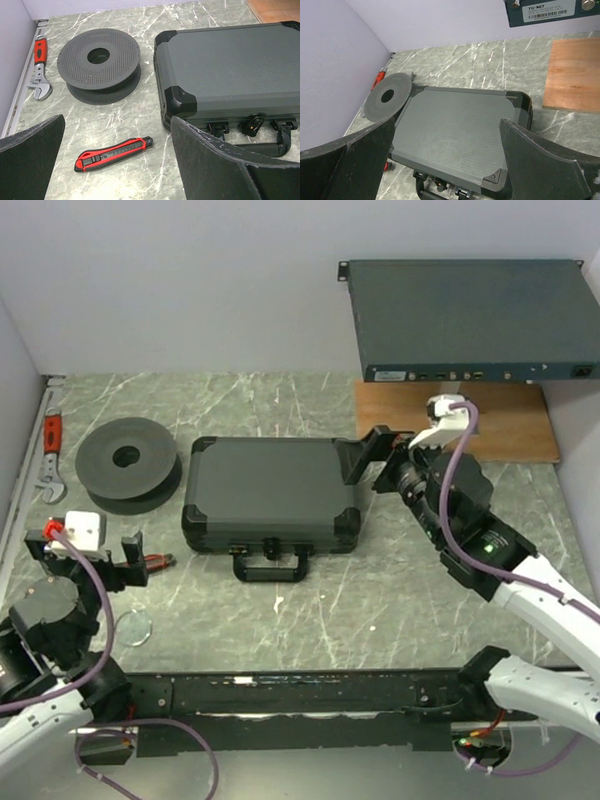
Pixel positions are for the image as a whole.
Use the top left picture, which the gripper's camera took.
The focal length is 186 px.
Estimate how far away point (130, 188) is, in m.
0.34
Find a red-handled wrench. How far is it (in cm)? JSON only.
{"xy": [38, 71], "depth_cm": 50.8}
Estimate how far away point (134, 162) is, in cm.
36.6
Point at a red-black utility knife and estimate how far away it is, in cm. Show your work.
Position in the image: (114, 152)
Edge pixels: (74, 164), (152, 143)
Size in pixels = √((152 - 74)² + (164 - 143)²) = 81 px
Physical size ≈ 15.7 cm
Distance from the camera = focal length × physical size / size in pixels = 186 × 15.7 / 81 = 36.1 cm
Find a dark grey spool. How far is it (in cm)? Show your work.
Position in the image: (99, 64)
Edge pixels: (57, 68), (139, 65)
Size in pixels = √((139 - 57)² + (68 - 65)²) = 82 px
Physical size ≈ 19.0 cm
Distance from the camera = focal length × physical size / size in pixels = 186 × 19.0 / 82 = 43.1 cm
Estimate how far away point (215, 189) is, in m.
0.08
